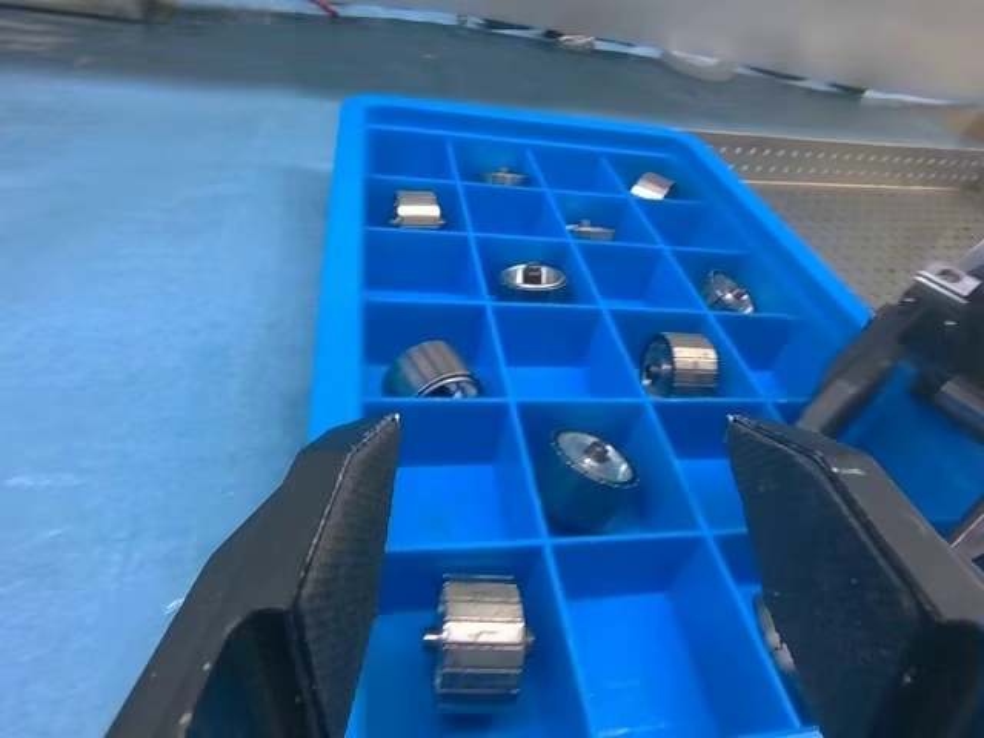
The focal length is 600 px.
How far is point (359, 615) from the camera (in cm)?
7.9
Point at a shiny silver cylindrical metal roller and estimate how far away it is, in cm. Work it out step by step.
Position in the image: (428, 369)
Edge pixels: (390, 367), (469, 369)
Span in the image = √((469 - 390)² + (369 - 367)²) = 79 px
Real span ≈ 3.1 cm
Distance from the camera = focal length × real span / span in the image = 600 × 3.1 / 79 = 23.5 cm
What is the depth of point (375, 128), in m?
0.35
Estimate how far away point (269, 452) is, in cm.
21.7
